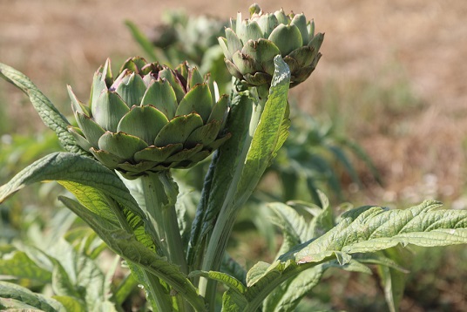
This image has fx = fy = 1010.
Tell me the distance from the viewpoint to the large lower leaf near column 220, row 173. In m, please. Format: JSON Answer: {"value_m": 0.703}
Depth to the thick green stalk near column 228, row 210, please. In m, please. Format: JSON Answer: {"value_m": 0.675}
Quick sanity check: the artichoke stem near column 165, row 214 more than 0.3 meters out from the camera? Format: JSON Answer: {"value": true}
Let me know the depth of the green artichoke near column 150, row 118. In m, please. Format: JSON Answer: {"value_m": 0.619}
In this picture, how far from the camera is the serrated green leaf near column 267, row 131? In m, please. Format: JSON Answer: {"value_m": 0.643}
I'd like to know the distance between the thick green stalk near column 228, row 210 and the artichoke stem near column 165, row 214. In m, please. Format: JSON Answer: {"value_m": 0.043}
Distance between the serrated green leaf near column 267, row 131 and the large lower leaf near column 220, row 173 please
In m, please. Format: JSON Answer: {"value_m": 0.072}
